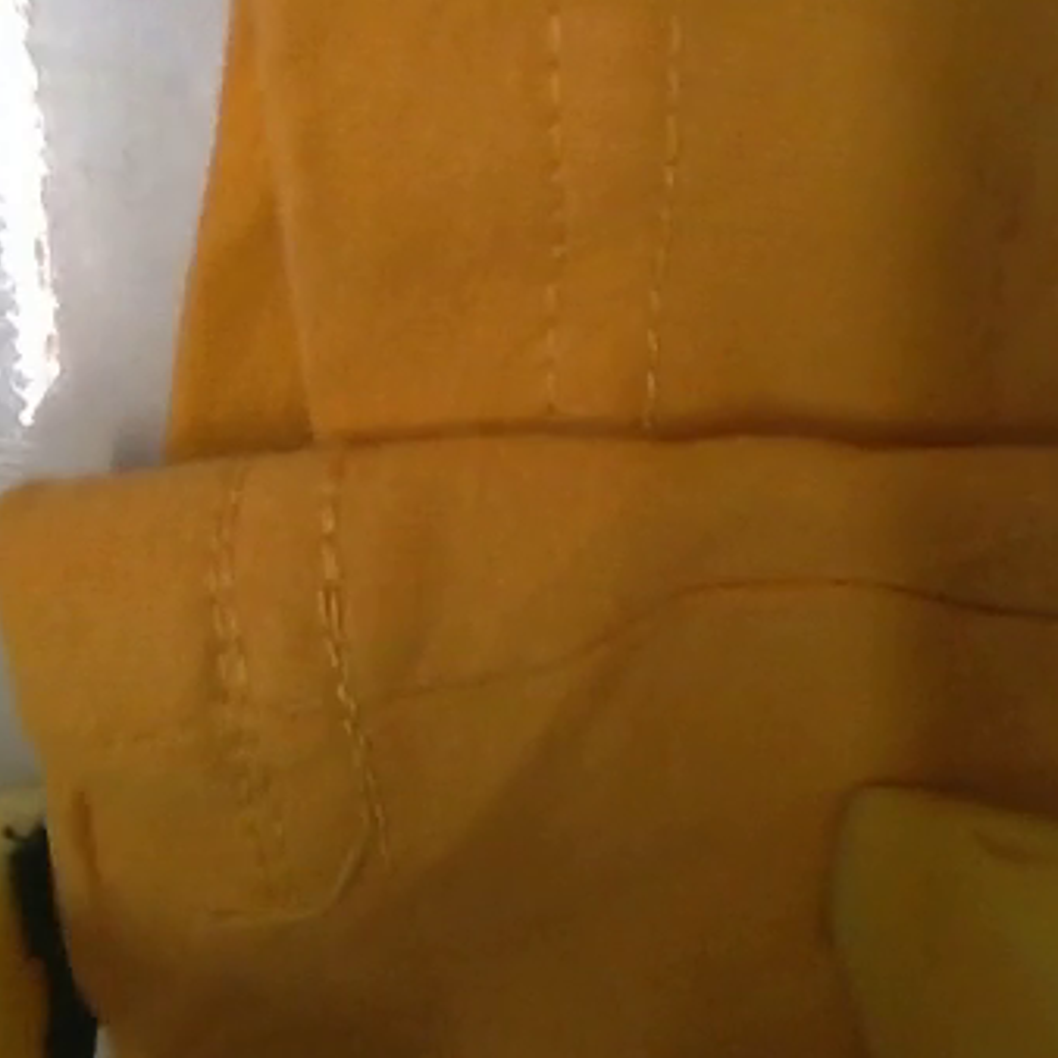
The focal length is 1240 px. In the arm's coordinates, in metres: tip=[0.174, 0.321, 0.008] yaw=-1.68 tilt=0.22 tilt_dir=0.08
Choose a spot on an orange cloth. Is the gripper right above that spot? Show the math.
Orange cloth: pixel (831, 305)
Spot straight below the gripper: (481, 844)
Error right in the image ≈ 0.021 m
Error up in the image ≈ 0.043 m
Image right, in the arm's axes = (cos(yaw), sin(yaw)) = (cos(-1.68), sin(-1.68)) = (-0.109, -0.994)
Image up, in the arm's axes = (-sin(yaw), cos(yaw)) = (0.994, -0.109)
Move = error right × image right + error up × image up = 0.021 × (-0.109, -0.994) + 0.043 × (0.994, -0.109) = (0.040, -0.026) m
Goal = tip + move = (0.174, 0.321) + (0.040, -0.026) = (0.214, 0.295) m
Length of the move = √(0.040² + (-0.026)²) = 0.048 m
Lined up (within 0.02 m)? 0.048 ≥ 0.02, so no
